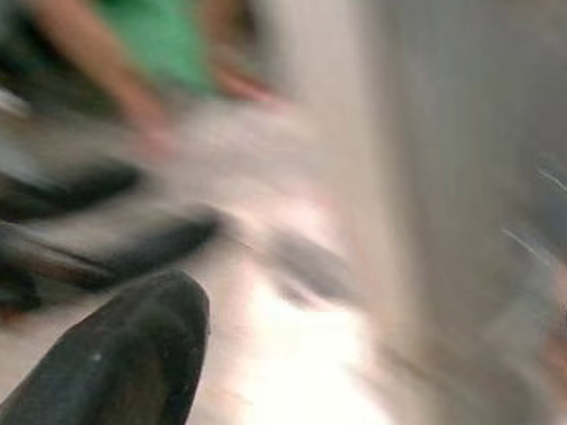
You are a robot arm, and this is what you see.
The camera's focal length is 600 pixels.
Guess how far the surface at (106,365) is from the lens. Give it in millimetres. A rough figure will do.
The depth is 70 millimetres.

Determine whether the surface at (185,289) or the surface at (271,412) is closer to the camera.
The surface at (185,289), it seems.

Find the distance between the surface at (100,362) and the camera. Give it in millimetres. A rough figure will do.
70 millimetres, roughly.

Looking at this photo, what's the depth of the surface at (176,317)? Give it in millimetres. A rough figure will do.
The surface at (176,317) sits about 87 millimetres away.

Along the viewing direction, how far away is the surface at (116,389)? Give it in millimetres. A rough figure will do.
68 millimetres from the camera.

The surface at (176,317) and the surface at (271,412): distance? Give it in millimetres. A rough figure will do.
981 millimetres

